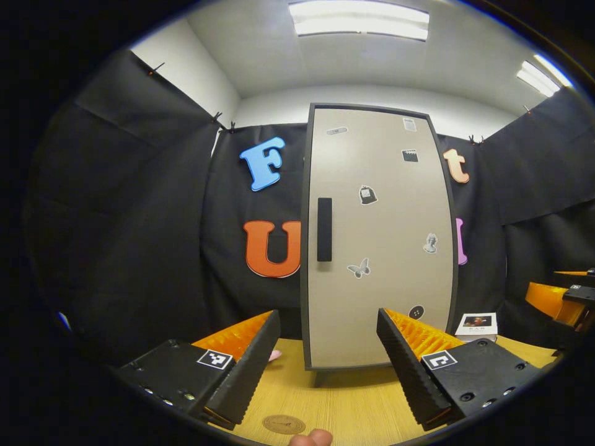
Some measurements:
<question>What depth would a depth sensor at the camera report for the tall beige cabinet at (x=379, y=248)?
Options: 40.5 centimetres | 9.3 centimetres | 24.8 centimetres | 15.1 centimetres</question>
<answer>40.5 centimetres</answer>
<question>What depth would a depth sensor at the camera report for the black vertical handle at (x=324, y=228)?
Options: 41.7 centimetres | 19.6 centimetres | 4.3 centimetres | 9.2 centimetres</question>
<answer>41.7 centimetres</answer>
<question>What depth would a depth sensor at the camera report for the point at (x=166, y=258)?
Options: 144.4 centimetres | 71.1 centimetres | 17.2 centimetres | 35.0 centimetres</question>
<answer>71.1 centimetres</answer>
<question>What depth would a depth sensor at the camera report for the point at (x=284, y=287)?
Options: 40.1 centimetres | 82.8 centimetres</question>
<answer>82.8 centimetres</answer>
<question>What depth would a depth sensor at the camera report for the point at (x=277, y=116)?
Options: 161.5 centimetres | 246.1 centimetres | 106.0 centimetres | 69.5 centimetres</question>
<answer>161.5 centimetres</answer>
<question>What depth would a depth sensor at the camera report for the point at (x=455, y=285)?
Options: 88.6 centimetres | 56.1 centimetres | 35.5 centimetres | 139.9 centimetres</question>
<answer>35.5 centimetres</answer>
<question>Give me the depth of the point at (x=220, y=357).
Options: 24.6 centimetres | 3.9 centimetres | 7.2 centimetres | 13.3 centimetres</question>
<answer>7.2 centimetres</answer>
<question>Please report the distance between the lens and the point at (x=265, y=126).
Options: 72.2 centimetres | 168.3 centimetres | 110.2 centimetres | 257.0 centimetres</question>
<answer>110.2 centimetres</answer>
